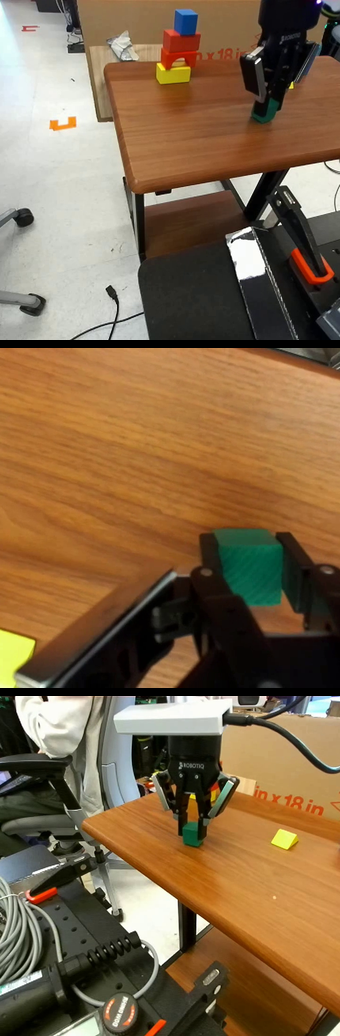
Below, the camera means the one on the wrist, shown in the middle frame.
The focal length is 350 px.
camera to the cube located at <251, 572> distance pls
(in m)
The depth is 0.156 metres.
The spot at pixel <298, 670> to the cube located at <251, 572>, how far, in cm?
Around 7.6 centimetres, point to point.
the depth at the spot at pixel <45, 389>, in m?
Maybe 0.183 metres.
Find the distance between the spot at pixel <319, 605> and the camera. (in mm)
It's about 109 millimetres away.
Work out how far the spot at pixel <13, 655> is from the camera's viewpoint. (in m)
Around 0.207 metres.
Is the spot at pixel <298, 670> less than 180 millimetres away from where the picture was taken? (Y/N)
Y
